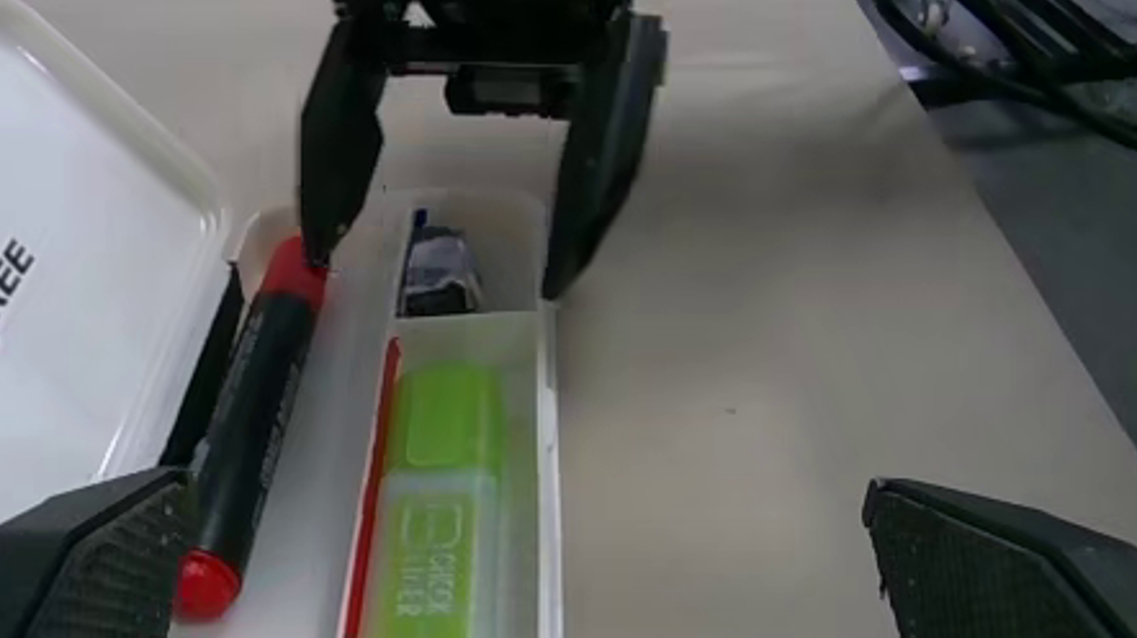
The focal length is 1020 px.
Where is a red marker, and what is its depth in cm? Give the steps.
Location: (235, 464)
Edge pixels: (212, 420), (281, 440)
Span in pixels = √((281 - 212)² + (440 - 420)²) = 72 px
Physical span ≈ 1.6 cm
Distance from the camera = focal length · physical span / span in pixels = 1020 · 1.6 / 72 = 22.7 cm
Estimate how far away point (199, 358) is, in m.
0.249
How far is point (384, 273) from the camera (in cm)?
29.4
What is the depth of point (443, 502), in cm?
21.5
